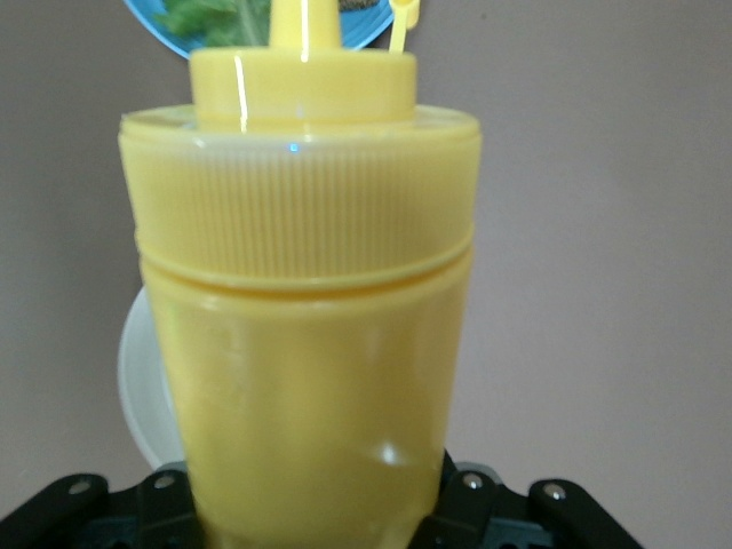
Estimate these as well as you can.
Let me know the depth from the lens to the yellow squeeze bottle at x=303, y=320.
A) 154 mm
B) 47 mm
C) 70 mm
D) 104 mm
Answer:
C
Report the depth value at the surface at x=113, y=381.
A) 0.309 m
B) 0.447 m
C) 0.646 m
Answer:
A
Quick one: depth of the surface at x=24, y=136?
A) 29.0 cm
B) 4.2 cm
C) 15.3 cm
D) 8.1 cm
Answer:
A
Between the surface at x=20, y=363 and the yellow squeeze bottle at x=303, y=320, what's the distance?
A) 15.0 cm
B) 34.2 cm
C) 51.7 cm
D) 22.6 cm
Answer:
B
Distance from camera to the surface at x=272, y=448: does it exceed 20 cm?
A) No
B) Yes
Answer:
A
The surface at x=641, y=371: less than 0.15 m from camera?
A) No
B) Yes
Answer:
A
